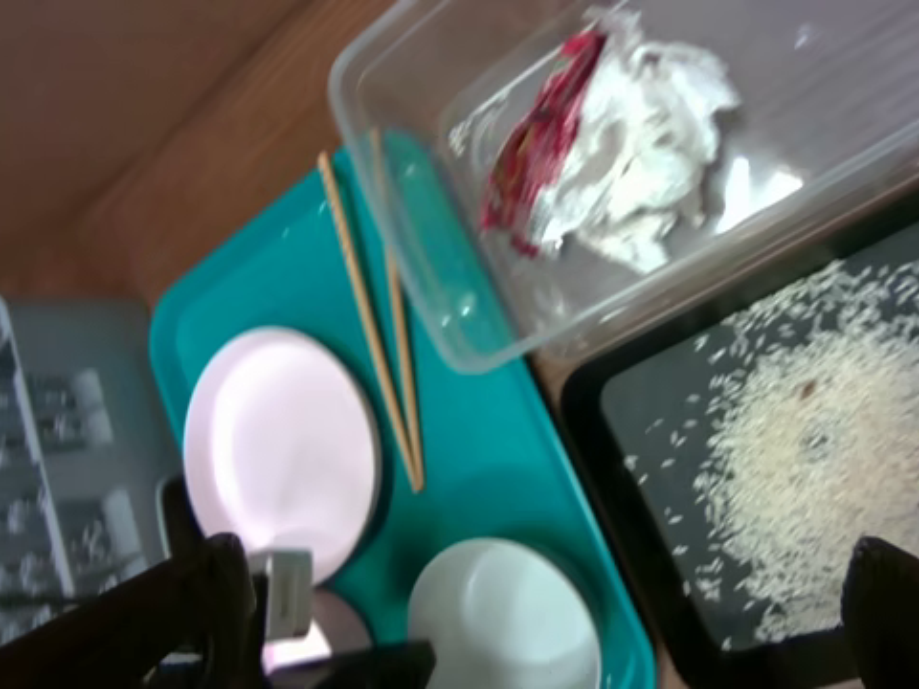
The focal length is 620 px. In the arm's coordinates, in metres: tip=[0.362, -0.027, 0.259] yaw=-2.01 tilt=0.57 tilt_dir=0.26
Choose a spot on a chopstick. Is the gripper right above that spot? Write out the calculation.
Chopstick: at (322, 161)
Going straight down, the gripper lands at: (730, 407)
Gap right in the image ≈ -0.269 m
Gap up in the image ≈ 0.157 m
Image right, in the arm's axes = (cos(yaw), sin(yaw)) = (cos(-2.01), sin(-2.01)) = (-0.425, -0.905)
Image up, in the arm's axes = (-sin(yaw), cos(yaw)) = (0.905, -0.425)
Move = gap right × image right + gap up × image up = -0.269 × (-0.425, -0.905) + 0.157 × (0.905, -0.425) = (0.256, 0.177) m
Target = tip + move = (0.362, -0.027) + (0.256, 0.177) = (0.618, 0.150) m
Length of the move = √(0.256² + 0.177²) = 0.311 m
Lined up (within 0.02 m)? 0.311 ≥ 0.02, so no
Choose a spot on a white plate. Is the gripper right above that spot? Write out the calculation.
White plate: at (278, 427)
Going straight down, the gripper lands at: (730, 407)
Gap right in the image ≈ -0.327 m
Gap up in the image ≈ -0.032 m
Image right, in the arm's axes = (cos(yaw), sin(yaw)) = (cos(-2.01), sin(-2.01)) = (-0.425, -0.905)
Image up, in the arm's axes = (-sin(yaw), cos(yaw)) = (0.905, -0.425)
Move = gap right × image right + gap up × image up = -0.327 × (-0.425, -0.905) + (-0.032) × (0.905, -0.425) = (0.110, 0.310) m
Target = tip + move = (0.362, -0.027) + (0.110, 0.310) = (0.472, 0.283) m
Length of the move = √(0.110² + 0.310²) = 0.329 m
Lined up (within 0.02 m)? 0.329 ≥ 0.02, so no
